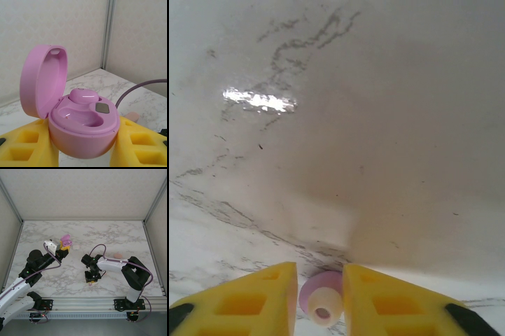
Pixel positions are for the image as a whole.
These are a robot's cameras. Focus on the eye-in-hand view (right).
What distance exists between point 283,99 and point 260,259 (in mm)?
70

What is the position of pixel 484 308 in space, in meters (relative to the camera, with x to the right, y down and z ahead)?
(0.052, 0.050, 0.101)

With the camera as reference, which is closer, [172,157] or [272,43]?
[272,43]

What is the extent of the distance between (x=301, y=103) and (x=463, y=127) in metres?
0.038

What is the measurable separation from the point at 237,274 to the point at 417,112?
103 mm

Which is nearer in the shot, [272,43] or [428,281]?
[272,43]

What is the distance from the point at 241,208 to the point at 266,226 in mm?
11

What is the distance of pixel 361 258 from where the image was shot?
9.7 centimetres

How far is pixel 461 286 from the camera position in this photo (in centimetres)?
9.6

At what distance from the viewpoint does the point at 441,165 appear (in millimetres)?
71

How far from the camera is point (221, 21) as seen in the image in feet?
0.196

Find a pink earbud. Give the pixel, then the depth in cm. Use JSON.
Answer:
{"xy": [322, 298], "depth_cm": 9.5}

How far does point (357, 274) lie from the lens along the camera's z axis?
0.260 feet

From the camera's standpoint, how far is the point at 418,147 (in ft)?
0.227

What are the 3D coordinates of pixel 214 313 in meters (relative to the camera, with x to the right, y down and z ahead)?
(-0.027, 0.032, 0.059)

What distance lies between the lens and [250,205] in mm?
92

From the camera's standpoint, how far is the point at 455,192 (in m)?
0.075
